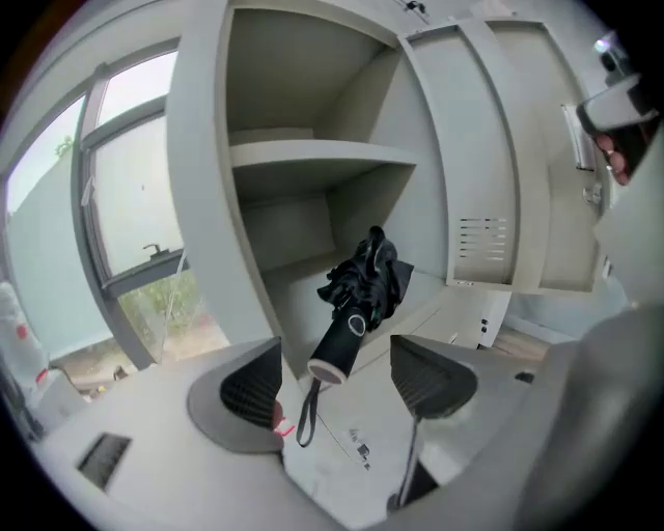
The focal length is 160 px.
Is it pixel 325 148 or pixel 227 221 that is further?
pixel 325 148

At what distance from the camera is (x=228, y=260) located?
0.07 metres

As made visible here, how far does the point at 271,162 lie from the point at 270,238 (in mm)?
347

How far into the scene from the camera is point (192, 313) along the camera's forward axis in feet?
1.91

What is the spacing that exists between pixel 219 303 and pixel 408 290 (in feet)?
0.72

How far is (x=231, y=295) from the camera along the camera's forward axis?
0.08m

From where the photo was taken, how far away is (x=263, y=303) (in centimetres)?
9.0

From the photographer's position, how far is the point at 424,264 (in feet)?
0.83

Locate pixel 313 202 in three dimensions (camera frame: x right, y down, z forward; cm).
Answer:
(-6.5, -19.7, 48.8)

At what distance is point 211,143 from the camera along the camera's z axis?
2.22 inches

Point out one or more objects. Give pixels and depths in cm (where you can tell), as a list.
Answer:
- umbrella [359,295]
- open locker [202,206]: 6.2 cm
- window [129,206]
- shelf [310,154]: 14.2 cm
- locker door [488,156]

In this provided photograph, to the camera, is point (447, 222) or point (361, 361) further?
point (447, 222)

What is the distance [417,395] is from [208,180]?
0.16 metres

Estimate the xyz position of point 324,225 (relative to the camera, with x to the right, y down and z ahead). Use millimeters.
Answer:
(-32, -126, 514)

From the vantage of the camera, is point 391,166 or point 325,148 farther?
point 391,166

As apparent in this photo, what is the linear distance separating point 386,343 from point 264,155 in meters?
0.22

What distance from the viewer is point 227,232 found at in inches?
2.78

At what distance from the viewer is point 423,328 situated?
0.17 m
